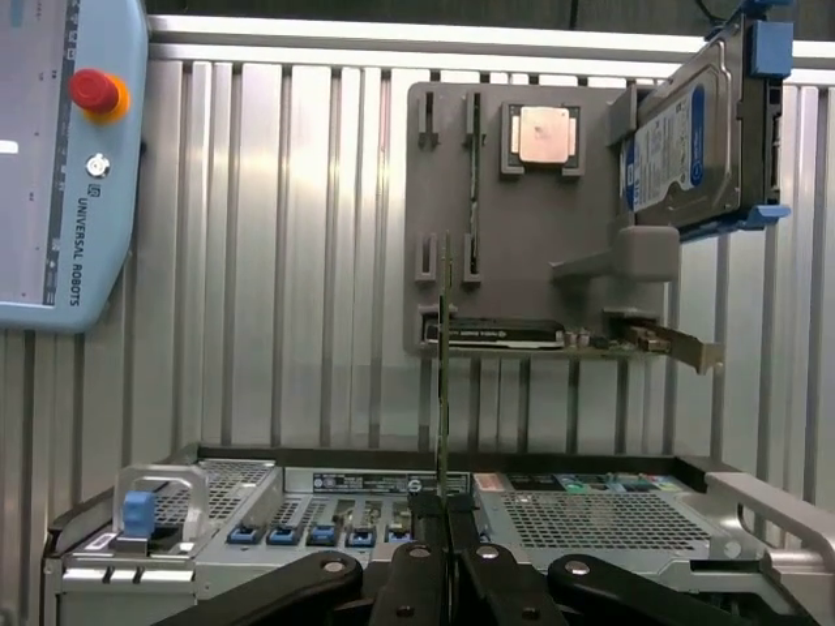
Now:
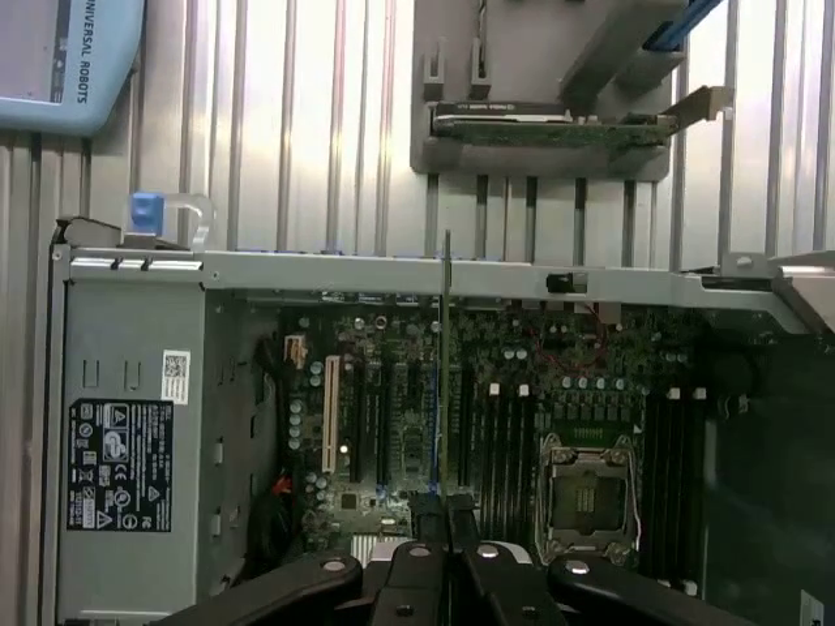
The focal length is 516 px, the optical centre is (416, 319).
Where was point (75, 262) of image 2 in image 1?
[66, 575]
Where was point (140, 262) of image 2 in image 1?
[132, 573]
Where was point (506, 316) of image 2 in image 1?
hidden
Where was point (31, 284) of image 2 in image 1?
[26, 471]
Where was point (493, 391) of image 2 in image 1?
hidden
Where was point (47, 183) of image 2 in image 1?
[41, 370]
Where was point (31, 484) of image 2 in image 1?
out of view
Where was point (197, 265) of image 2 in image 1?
[189, 575]
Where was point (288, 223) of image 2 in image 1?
[282, 409]
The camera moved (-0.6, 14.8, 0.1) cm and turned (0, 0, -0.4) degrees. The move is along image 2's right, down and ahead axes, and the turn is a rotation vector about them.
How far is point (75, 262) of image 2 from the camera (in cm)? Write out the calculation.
In image 1: (66, 575)
Lens distortion: small
Without the rotation = (66, 575) rotated by (0, 0, 0.4) degrees = (64, 573)
Parallax in y = 573 - 262 = 311 px
Pixels from centre = 573 - 319 = 254 px
Depth = (focal length × move down - pixels from centre × move ahead) / parallax = (516 × 14.8 - 254 × 0.1) / 311 = (7636.8 - 25.4) / 311 = 7611.4 / 311 = 24.5 cm
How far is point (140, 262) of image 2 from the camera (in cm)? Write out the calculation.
In image 1: (132, 573)
Lens distortion: small
Without the rotation = (132, 573) rotated by (0, 0, 0.4) degrees = (130, 571)
Parallax in y = 571 - 262 = 309 px
Pixels from centre = 571 - 319 = 252 px
Depth = (focal length × move down - pixels from centre × move ahead) / parallax = (516 × 14.8 - 252 × 0.1) / 309 = (7636.8 - 25.2) / 309 = 7611.6 / 309 = 24.6 cm
